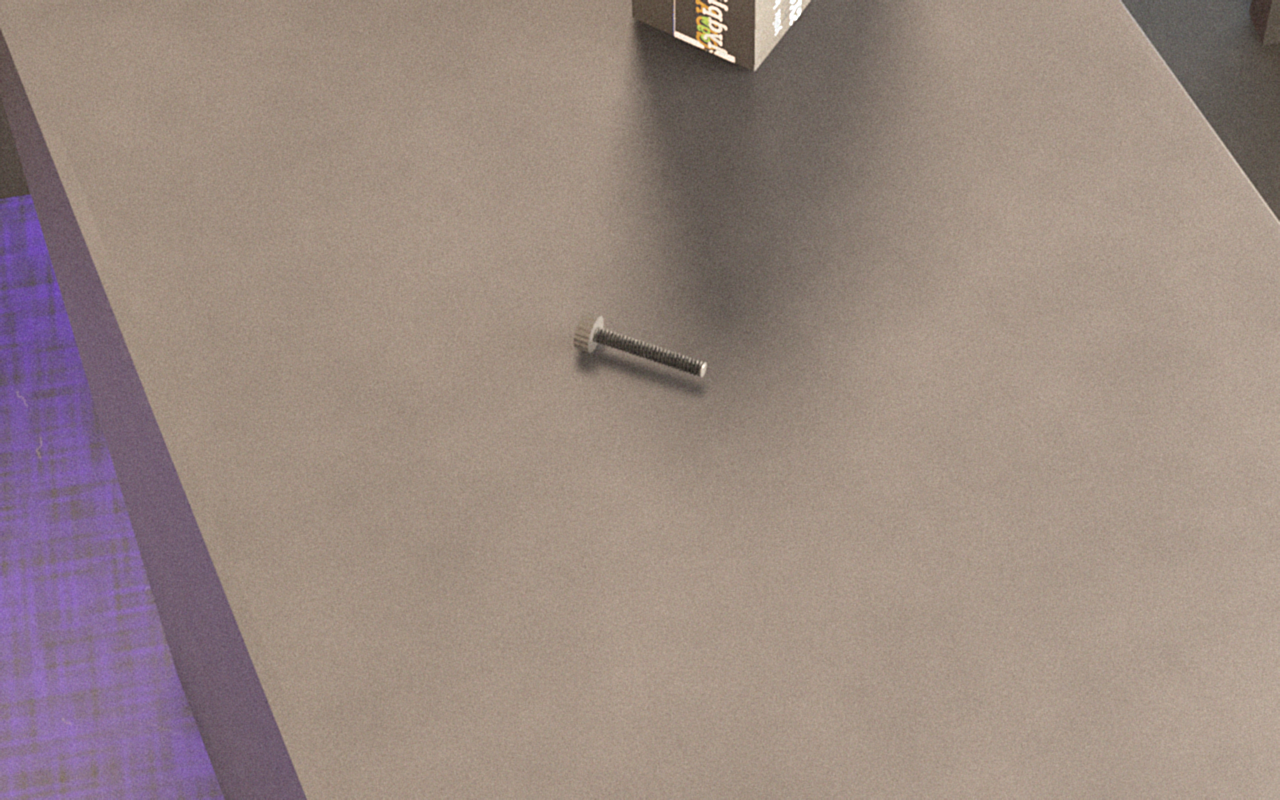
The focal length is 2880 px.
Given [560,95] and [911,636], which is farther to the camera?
[560,95]

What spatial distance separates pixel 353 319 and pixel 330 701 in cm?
10.9

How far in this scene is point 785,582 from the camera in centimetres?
66.8

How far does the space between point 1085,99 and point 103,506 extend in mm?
644

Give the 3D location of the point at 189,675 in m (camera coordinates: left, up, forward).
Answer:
(0.170, -0.104, 1.086)

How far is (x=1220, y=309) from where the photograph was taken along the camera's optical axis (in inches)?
27.99

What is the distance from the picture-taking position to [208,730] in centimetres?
109.2

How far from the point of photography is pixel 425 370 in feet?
2.315

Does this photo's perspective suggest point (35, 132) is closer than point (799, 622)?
No

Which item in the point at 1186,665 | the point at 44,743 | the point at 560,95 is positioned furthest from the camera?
the point at 44,743

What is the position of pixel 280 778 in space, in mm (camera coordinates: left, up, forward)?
(89, -94, 714)

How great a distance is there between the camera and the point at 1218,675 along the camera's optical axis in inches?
25.62

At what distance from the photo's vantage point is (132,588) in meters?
1.249

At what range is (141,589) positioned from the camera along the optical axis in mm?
1249

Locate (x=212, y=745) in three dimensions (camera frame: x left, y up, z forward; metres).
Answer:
(0.164, -0.133, 1.107)

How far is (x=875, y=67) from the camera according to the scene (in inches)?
29.92

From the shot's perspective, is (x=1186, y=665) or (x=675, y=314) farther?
(x=675, y=314)

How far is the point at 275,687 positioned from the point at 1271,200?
192.3cm

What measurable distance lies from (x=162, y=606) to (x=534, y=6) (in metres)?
0.414

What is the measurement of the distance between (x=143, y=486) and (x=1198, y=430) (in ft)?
1.178

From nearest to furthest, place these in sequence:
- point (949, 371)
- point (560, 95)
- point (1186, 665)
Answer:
point (1186, 665) → point (949, 371) → point (560, 95)

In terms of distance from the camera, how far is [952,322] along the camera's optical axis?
710mm

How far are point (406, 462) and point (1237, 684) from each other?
201mm
